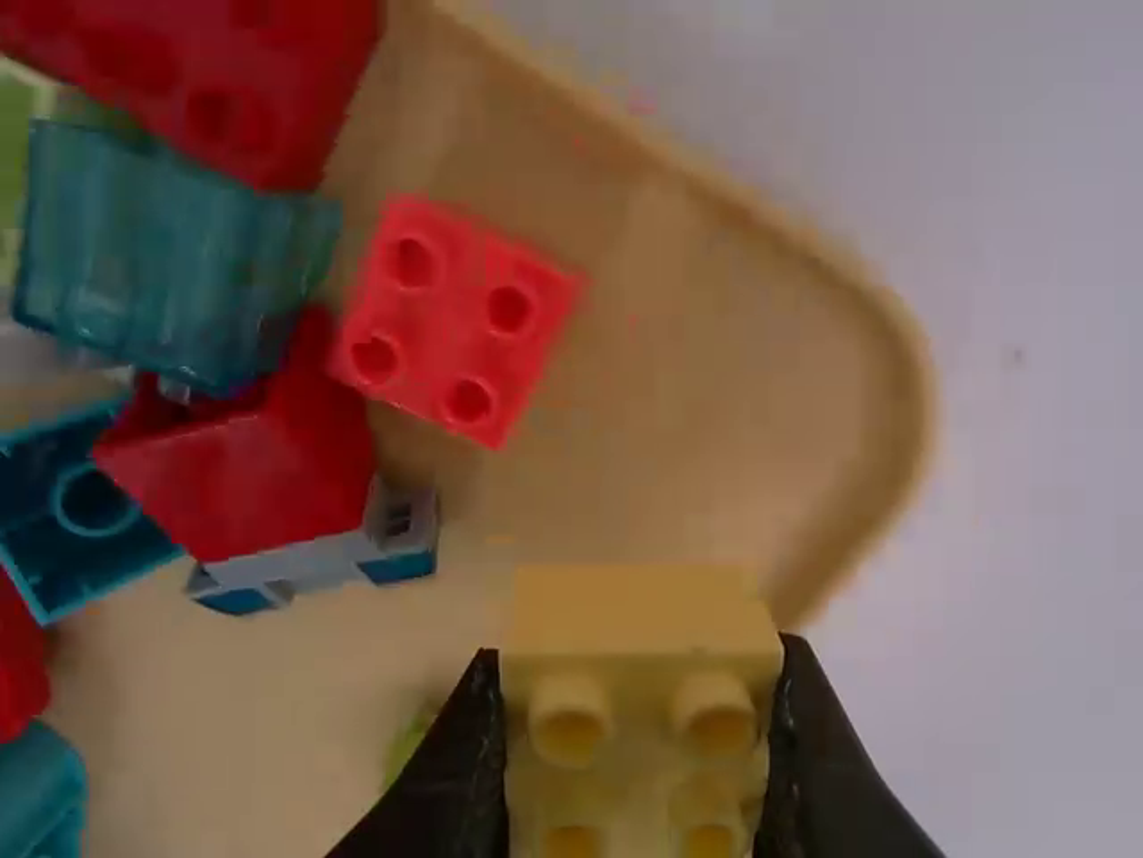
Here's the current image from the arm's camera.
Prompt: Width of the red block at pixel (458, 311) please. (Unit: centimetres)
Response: 3.2 centimetres

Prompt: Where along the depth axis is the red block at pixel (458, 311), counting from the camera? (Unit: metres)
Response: 0.110 metres

